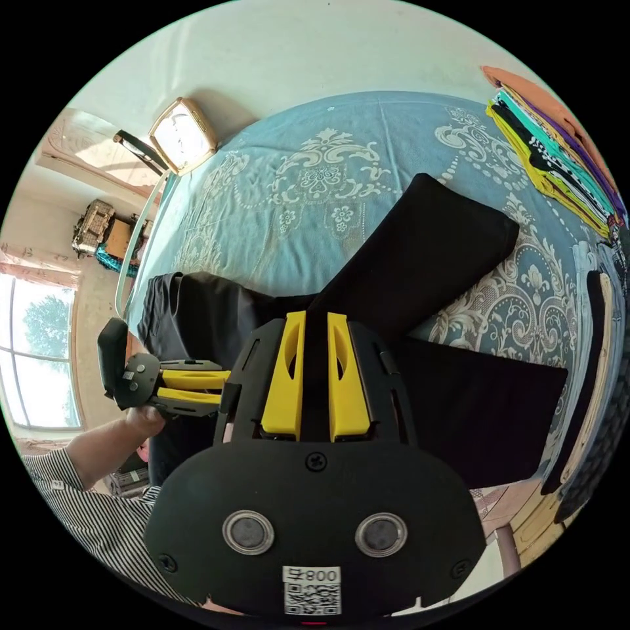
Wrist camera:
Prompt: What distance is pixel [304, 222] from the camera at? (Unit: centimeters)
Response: 30.5 cm.

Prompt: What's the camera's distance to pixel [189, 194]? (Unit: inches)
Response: The depth is 21.3 in.

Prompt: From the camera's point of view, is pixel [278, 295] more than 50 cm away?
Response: Nope

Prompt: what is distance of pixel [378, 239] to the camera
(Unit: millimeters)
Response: The camera is 234 mm from pixel [378, 239].

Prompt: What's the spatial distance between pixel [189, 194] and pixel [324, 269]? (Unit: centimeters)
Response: Somewhere around 74.3 cm.

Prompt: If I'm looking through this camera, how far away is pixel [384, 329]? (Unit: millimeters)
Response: It's roughly 220 mm from the lens.

